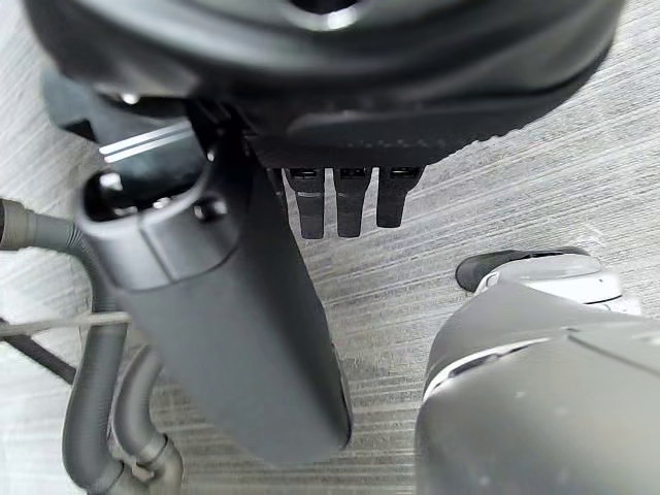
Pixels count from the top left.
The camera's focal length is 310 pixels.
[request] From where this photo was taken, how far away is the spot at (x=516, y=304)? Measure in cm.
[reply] The depth is 20.2 centimetres.
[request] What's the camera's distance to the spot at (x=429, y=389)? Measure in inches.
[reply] Roughly 5.5 inches from the viewpoint.
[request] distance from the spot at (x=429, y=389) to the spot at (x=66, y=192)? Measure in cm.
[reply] Looks like 128.1 centimetres.
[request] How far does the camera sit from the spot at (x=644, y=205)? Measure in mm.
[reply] Estimated at 475 millimetres.
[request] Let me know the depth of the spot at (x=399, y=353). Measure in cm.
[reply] I'd say 62.0 centimetres.
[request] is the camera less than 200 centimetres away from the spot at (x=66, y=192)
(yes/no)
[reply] Yes
